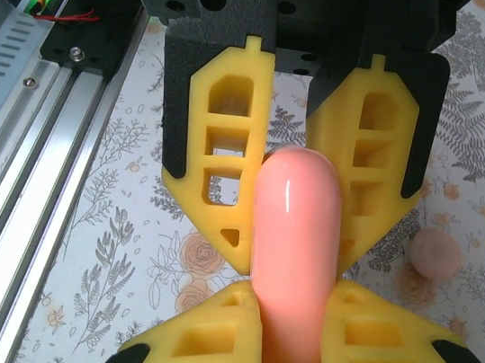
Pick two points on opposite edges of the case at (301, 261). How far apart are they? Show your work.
Actual span ≈ 2.0 cm
Opposite edges: (251, 260), (337, 263)
Span in pixels = sqrt((337 - 251)^2 + (263 - 260)^2) = 86 px
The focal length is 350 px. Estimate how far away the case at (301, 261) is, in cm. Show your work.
Depth = focal length * actual span / span in pixels = 350 * 2.0 / 86 = 8.1 cm
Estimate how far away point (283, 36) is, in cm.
11.9
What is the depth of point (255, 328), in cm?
6.8
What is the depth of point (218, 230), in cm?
9.3
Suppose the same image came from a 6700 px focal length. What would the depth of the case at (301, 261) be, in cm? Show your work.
Depth = focal length * actual span / span in pixels = 6700 * 2.0 / 86 = 155.8 cm
